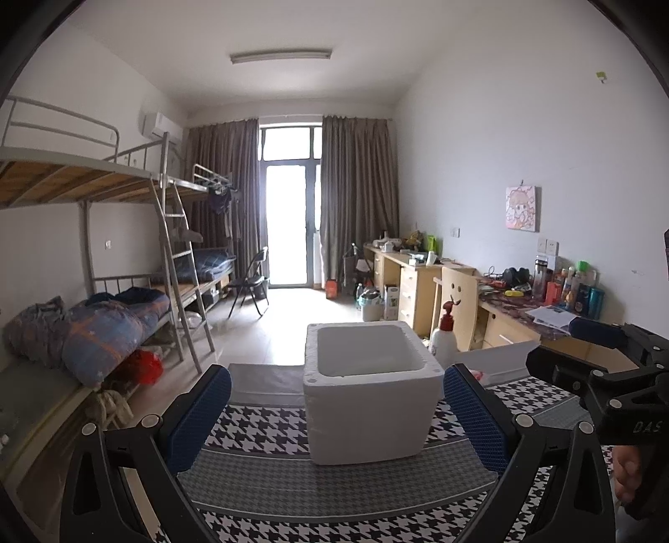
### Say the depth of the black-and-white houndstooth cloth at 267,422.
Around 0.40 m.

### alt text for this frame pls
Gripper view of a white open-topped box on a patterned cloth in a room with bunk beds and desks.

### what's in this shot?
A dorm-style room with metal bunk beds on the left, cluttered desks on the right and a bright glass door at the back, with an open white box on a patterned cloth in front of the gripper.

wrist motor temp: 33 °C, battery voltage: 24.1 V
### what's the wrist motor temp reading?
33 °C

